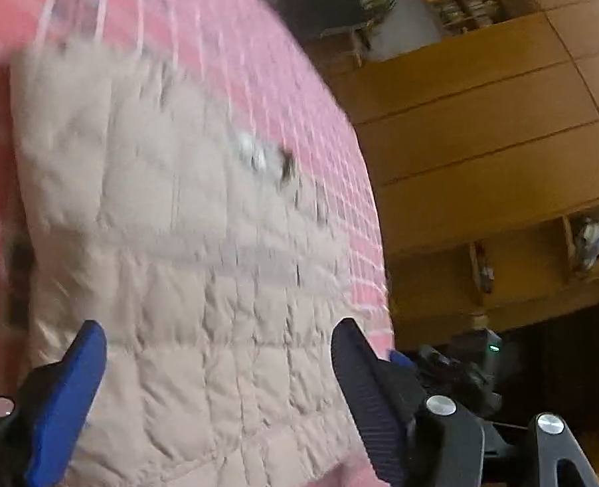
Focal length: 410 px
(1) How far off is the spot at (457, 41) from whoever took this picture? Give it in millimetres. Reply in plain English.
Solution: The depth of the spot at (457, 41) is 1914 millimetres.
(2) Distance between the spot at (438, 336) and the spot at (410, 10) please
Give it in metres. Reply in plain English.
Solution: The 3D distance between the spot at (438, 336) and the spot at (410, 10) comes to 2.261 metres.
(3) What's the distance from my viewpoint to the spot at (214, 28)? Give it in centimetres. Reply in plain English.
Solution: The distance between the lens and the spot at (214, 28) is 41.9 centimetres.
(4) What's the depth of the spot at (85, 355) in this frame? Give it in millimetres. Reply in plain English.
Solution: Seen from the camera, the spot at (85, 355) lies at a depth of 95 millimetres.
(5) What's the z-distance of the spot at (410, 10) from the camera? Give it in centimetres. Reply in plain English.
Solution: The estimated depth of the spot at (410, 10) from the camera is 261.2 centimetres.
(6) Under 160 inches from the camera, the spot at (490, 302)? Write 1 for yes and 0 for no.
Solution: 1
